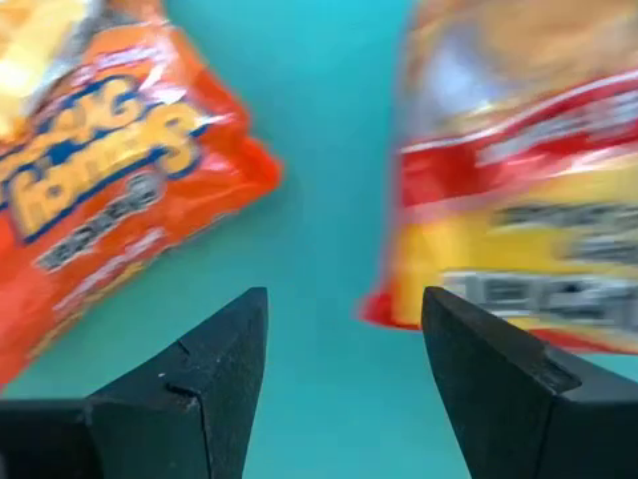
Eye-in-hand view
depth to the orange packet at (76, 186) = 5.7 in
foreground pick, pixel (431, 342) vs pixel (212, 308) = pixel (431, 342)
nearer item, pixel (222, 246) vs pixel (229, 189) = pixel (229, 189)
pixel (223, 153) z distance from camera = 6.1 in
more distant: pixel (170, 233) or pixel (472, 325) = pixel (170, 233)
